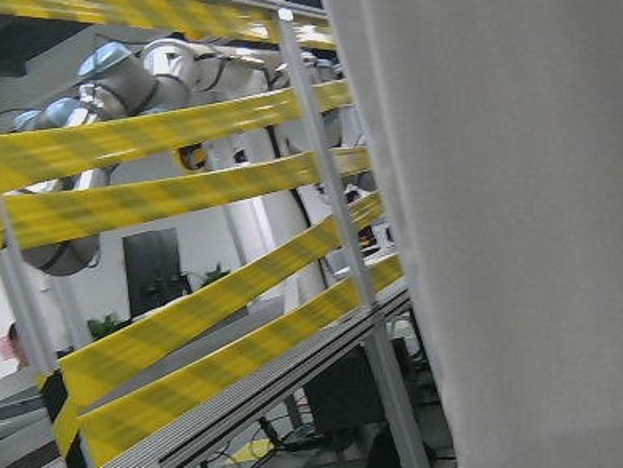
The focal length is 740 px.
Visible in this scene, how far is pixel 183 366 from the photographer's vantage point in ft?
5.339

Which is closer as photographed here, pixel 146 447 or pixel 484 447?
pixel 484 447

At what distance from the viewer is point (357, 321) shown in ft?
6.767

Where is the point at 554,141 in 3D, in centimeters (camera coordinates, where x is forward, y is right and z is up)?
(76.3, 24.8, 9.3)

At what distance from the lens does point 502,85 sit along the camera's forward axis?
2.564 ft

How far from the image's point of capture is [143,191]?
150.4 cm

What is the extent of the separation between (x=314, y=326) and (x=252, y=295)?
0.272 metres

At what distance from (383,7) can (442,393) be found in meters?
0.423

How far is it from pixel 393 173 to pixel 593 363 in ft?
0.963

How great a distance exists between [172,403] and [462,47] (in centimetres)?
91.4

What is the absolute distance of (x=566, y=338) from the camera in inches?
30.40

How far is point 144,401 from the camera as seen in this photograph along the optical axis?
135.5 cm

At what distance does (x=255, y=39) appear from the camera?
2.058 meters

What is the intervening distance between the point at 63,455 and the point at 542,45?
933 mm

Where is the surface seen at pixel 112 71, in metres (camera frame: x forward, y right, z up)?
(1.708, -0.445, 0.362)

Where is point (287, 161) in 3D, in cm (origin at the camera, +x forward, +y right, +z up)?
(205.5, -6.5, 19.8)

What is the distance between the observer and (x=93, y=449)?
1223 mm

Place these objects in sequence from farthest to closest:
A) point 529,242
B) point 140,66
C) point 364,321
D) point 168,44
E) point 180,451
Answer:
1. point 364,321
2. point 168,44
3. point 140,66
4. point 180,451
5. point 529,242

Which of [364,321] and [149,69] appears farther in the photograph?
[364,321]

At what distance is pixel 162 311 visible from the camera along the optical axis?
4.792 ft

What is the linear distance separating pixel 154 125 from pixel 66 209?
0.347 metres

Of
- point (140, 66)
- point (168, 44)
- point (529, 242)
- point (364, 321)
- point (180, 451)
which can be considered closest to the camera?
point (529, 242)

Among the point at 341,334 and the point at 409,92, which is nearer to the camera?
the point at 409,92
